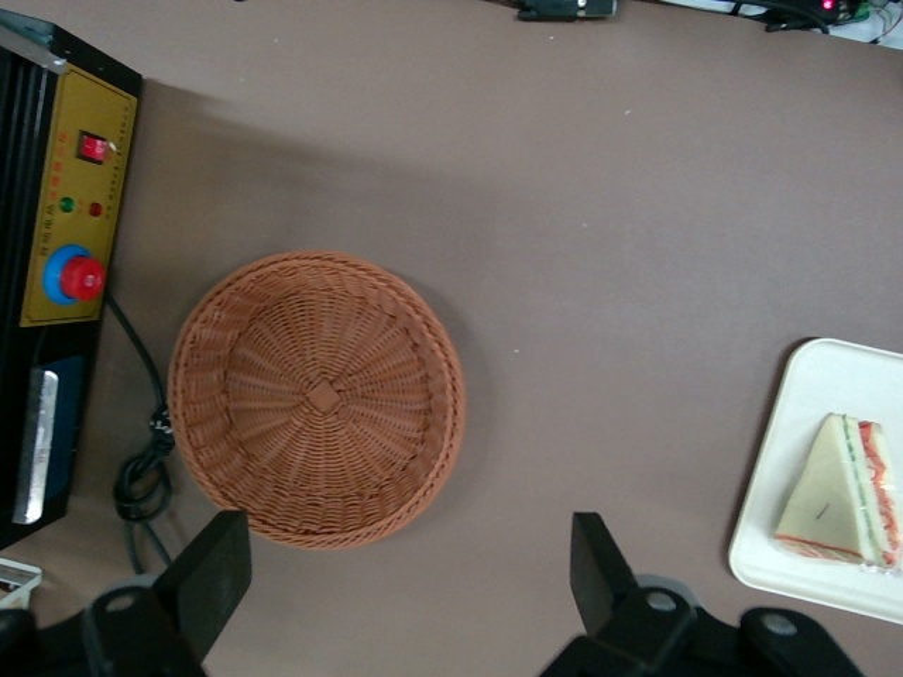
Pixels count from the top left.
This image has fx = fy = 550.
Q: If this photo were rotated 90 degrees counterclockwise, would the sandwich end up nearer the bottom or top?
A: top
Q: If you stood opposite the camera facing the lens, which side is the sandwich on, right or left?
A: left
